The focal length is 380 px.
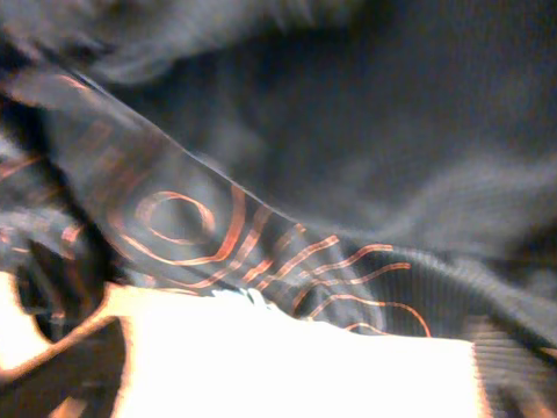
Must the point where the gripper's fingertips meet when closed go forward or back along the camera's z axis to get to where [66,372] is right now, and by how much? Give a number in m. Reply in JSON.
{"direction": "back", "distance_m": 0.020}

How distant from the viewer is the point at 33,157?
19.1cm

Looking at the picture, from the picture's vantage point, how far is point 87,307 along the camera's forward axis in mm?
219

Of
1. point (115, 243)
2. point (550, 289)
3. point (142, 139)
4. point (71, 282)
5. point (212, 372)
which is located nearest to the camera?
point (550, 289)

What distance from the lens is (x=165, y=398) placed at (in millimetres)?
300

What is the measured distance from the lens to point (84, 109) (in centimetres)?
16.1

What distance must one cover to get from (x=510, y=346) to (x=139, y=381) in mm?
297

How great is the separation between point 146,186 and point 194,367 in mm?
154

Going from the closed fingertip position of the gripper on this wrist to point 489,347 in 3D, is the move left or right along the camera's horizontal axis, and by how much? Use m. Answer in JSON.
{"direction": "right", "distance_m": 0.046}

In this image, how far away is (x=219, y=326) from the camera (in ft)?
0.740

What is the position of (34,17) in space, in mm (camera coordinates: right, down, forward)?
(-104, -81, 164)

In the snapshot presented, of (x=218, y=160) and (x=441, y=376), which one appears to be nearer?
(x=218, y=160)

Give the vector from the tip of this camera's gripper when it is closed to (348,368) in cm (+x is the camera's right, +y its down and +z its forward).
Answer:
(3.2, 4.9, 10.0)

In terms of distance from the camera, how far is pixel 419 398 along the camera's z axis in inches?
7.20

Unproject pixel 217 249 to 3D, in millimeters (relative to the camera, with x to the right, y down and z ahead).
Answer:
(-25, 17, 159)

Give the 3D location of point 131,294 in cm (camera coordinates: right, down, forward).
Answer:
(-9.6, 5.6, 25.1)

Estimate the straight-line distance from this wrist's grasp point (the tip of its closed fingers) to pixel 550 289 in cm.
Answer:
9.7

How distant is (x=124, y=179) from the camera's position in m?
0.166

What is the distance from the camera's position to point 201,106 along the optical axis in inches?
5.10

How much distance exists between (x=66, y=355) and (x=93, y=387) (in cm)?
1.5

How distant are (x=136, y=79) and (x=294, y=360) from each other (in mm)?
162

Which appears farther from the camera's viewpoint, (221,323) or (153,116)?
(221,323)

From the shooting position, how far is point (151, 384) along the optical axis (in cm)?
29.8

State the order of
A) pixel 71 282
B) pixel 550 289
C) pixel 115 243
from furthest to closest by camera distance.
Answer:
1. pixel 71 282
2. pixel 115 243
3. pixel 550 289

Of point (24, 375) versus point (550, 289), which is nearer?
point (24, 375)

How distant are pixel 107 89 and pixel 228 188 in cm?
6.2

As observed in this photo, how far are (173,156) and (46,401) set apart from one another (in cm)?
9.3
